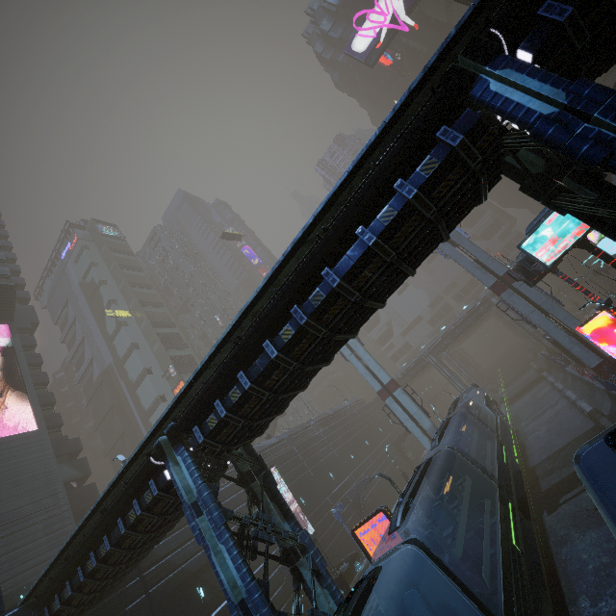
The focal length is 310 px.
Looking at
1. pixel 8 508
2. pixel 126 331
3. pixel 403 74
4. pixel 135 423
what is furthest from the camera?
pixel 403 74

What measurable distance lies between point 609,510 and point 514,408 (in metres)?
29.4

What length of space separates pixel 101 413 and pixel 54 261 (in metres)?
41.9

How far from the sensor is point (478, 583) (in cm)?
1127

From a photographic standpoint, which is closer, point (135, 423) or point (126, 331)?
point (135, 423)

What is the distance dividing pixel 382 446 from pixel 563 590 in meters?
36.0

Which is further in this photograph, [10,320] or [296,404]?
[296,404]

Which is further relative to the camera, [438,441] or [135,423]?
[135,423]

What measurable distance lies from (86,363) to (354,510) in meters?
61.3

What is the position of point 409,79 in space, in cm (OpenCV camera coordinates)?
(2444, -5501, 7412)

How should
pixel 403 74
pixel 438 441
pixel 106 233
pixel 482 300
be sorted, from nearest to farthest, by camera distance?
pixel 438 441
pixel 482 300
pixel 403 74
pixel 106 233

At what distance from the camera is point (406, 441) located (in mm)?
53094

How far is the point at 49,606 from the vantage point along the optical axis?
46.9ft

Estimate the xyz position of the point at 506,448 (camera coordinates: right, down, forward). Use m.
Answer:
(13.94, 9.83, 21.61)

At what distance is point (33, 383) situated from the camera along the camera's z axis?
35.5 m

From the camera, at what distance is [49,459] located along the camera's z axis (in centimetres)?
2861

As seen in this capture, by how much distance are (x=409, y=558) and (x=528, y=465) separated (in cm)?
2065

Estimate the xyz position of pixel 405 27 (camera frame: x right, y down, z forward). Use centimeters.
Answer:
(1385, -3977, 4366)

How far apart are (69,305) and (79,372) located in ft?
51.8

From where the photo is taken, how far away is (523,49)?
6.11m

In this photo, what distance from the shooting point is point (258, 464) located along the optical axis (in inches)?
468

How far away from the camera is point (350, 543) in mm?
29422

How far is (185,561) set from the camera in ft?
64.8
